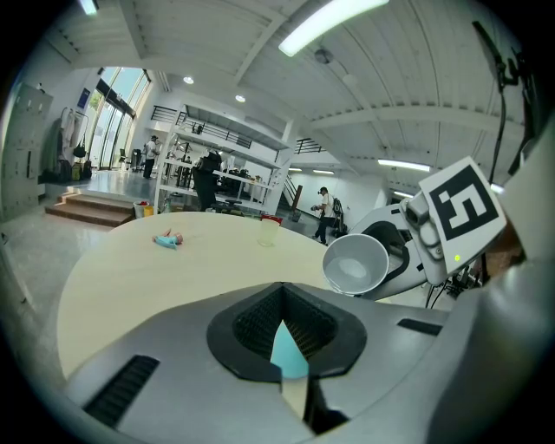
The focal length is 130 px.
the point at column 327, row 140 distance from viewpoint (m) = 3.17
camera range to the point at column 297, row 180 (m) = 5.94
viewer distance to the point at column 381, row 287 (m) = 0.12
the point at column 275, row 209 depth value (m) = 2.74
distance camera to the point at column 239, row 233 (m) = 0.58
closest between the point at column 385, row 143 and the point at column 376, row 173 = point at column 385, row 143
